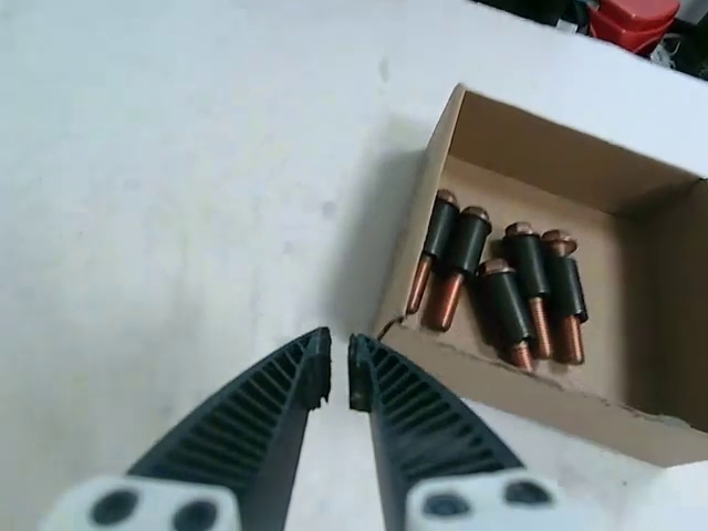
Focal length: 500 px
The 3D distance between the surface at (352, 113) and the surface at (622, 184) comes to 16.3 centimeters.
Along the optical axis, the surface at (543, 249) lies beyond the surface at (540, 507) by 19.3 centimeters.
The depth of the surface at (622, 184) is 28.8 centimeters.
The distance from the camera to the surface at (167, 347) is 21.1 centimeters.
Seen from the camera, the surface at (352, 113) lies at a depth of 30.5 centimeters.
